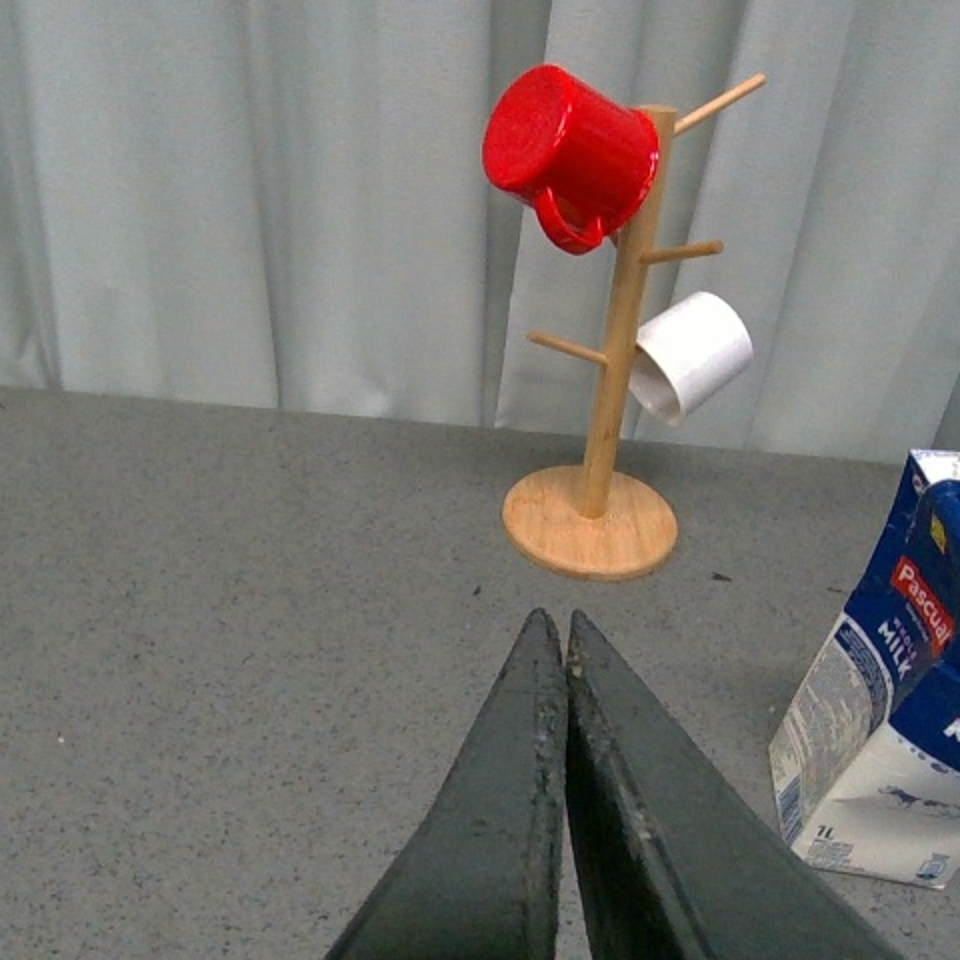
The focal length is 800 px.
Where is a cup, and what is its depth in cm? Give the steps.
Position in the image: (579, 155)
Edge pixels: (509, 91), (635, 213)
Size in the image = sqrt((635 - 509)**2 + (213 - 91)**2) = 175 px
True size ~ 9.3 cm
Distance from the camera = focal length * true size / size in the image = 800 * 9.3 / 175 = 42.5 cm
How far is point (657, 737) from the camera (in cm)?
7.6
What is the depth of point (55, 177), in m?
0.633
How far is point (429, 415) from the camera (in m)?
0.730
